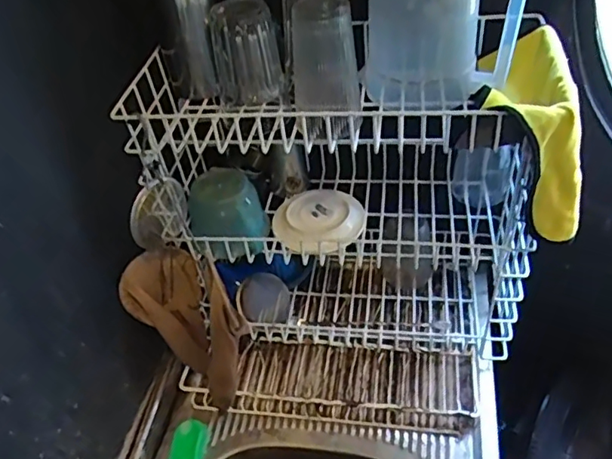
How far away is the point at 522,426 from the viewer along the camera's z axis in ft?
3.804

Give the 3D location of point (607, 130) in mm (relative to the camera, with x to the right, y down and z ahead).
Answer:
(442, -144, 805)

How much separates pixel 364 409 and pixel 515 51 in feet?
1.706

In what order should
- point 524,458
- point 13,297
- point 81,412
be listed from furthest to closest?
point 524,458 → point 81,412 → point 13,297

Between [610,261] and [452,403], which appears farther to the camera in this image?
[610,261]

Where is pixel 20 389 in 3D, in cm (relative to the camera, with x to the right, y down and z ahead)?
(-28.5, 15.9, 54.9)

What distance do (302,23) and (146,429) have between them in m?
0.576

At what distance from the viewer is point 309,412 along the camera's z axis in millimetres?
811

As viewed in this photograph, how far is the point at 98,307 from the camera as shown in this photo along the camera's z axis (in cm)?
67.8

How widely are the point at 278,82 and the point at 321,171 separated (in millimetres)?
239

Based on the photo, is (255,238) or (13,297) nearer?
(13,297)

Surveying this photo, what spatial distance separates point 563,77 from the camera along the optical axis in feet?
1.862

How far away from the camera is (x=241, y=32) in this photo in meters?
0.586

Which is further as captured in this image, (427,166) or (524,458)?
(524,458)

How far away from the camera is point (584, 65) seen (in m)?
0.748

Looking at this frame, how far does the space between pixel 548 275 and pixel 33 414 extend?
0.856 m

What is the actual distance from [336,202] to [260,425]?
34.9 cm

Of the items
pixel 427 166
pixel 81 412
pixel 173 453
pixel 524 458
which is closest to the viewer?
pixel 81 412

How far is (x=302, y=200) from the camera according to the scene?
2.675 feet

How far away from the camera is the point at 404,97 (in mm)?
665

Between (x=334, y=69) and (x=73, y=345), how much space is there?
0.428 m

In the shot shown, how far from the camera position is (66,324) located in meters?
0.609

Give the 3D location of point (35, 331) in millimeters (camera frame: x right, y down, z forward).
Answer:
(-278, 104, 564)
